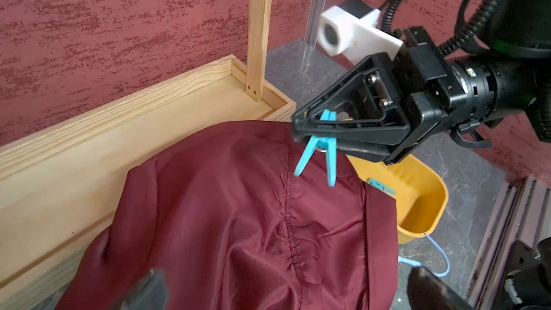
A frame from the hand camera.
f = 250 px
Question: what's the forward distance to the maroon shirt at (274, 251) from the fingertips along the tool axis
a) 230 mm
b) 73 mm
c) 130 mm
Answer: c

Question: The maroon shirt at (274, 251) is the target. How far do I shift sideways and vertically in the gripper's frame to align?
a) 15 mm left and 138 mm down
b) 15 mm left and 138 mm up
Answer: a

